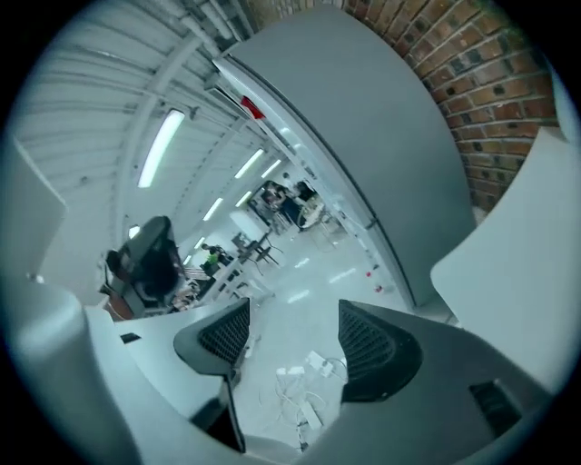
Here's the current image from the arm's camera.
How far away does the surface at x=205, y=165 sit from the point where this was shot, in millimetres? The surface at x=205, y=165 sits about 2822 millimetres away.
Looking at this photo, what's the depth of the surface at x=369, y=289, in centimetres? It's about 97.0 centimetres away.
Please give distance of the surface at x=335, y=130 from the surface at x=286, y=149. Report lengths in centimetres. Close to 59.8 centimetres.
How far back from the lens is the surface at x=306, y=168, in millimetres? Depth: 890 millimetres.
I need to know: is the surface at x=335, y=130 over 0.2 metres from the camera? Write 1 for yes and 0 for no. 1
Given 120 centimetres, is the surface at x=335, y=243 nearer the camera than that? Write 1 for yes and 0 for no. 0
